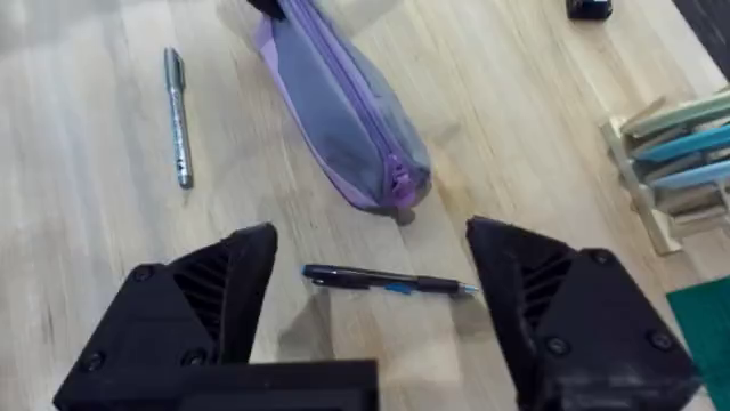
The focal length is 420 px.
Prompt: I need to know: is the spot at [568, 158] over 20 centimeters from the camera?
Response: yes

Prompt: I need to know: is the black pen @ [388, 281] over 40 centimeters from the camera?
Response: no

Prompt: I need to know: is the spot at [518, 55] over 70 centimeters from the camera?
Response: no

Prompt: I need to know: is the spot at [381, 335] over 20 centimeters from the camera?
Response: yes

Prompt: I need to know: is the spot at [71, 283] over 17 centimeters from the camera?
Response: yes

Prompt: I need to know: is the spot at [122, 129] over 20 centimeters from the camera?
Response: yes

